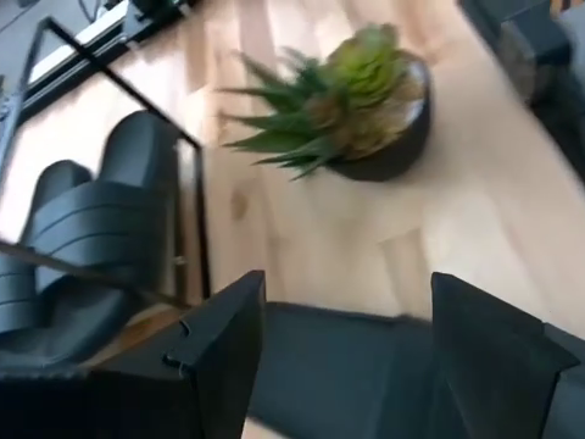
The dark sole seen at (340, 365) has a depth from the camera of 246 mm.
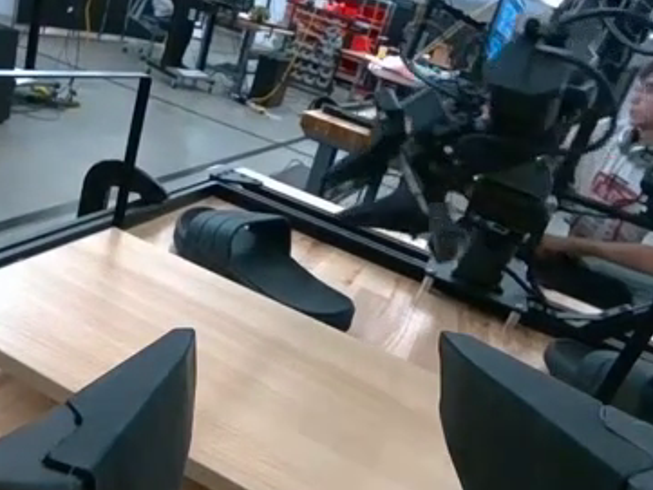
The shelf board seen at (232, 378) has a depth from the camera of 368 mm.
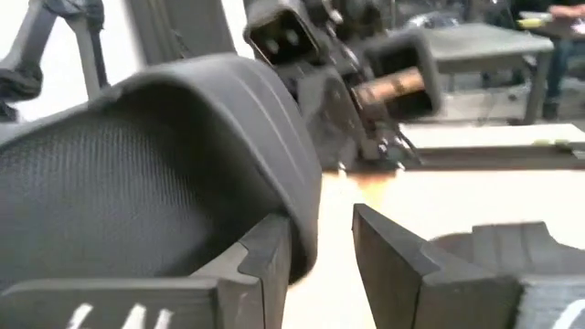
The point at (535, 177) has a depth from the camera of 492 mm.
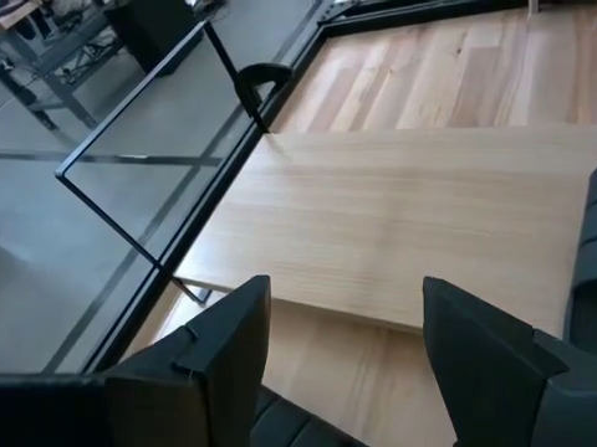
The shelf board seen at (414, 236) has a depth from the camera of 306 mm.
